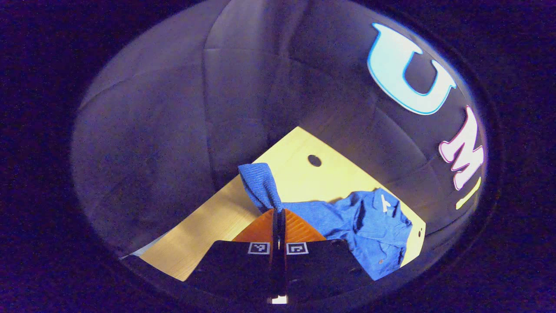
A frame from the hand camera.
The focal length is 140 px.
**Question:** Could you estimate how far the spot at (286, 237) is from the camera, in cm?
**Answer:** It's 9.1 centimeters away.

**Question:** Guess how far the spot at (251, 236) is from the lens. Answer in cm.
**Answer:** It's 9.3 centimeters away.

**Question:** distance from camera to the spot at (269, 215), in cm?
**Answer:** Its depth is about 12.7 centimeters.

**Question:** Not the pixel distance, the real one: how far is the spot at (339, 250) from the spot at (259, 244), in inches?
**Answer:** Close to 2.0 inches.

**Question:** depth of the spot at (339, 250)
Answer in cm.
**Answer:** 6.3 centimeters, roughly.

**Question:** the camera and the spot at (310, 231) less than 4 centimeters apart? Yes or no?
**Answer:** no

